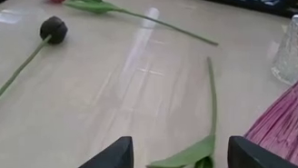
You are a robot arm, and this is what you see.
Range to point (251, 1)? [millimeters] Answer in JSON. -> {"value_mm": 654}
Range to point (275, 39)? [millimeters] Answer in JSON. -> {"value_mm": 544}
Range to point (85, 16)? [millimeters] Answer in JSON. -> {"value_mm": 515}
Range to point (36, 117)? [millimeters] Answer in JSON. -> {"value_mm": 300}
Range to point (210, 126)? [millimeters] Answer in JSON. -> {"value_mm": 324}
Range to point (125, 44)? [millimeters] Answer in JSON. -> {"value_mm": 451}
